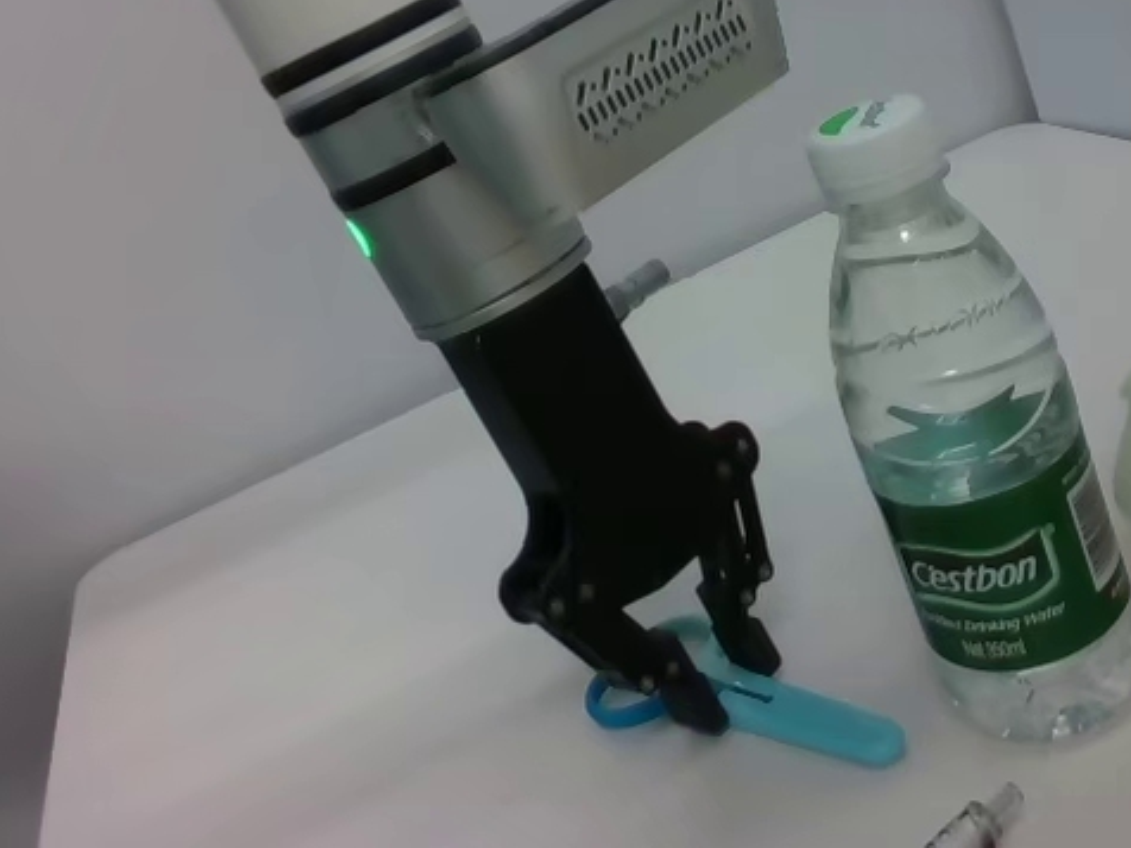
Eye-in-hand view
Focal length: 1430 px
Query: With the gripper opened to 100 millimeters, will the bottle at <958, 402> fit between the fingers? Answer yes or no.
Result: Yes
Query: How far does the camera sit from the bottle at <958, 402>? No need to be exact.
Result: 358 millimeters
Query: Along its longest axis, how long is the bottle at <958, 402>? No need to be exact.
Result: 178 millimeters
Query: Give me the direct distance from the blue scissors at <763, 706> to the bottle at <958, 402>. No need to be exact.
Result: 138 millimeters
